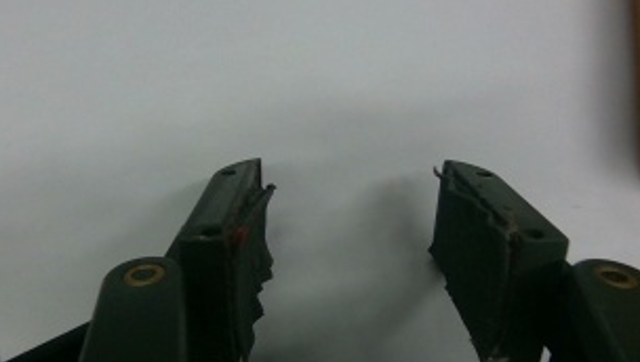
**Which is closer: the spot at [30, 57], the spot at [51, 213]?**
the spot at [51, 213]

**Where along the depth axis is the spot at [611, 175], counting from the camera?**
13.6 cm

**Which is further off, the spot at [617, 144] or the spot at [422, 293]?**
the spot at [617, 144]

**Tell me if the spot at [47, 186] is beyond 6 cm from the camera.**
yes

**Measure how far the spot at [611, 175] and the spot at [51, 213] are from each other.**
15.9 cm

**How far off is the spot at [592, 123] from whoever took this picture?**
14.3 cm

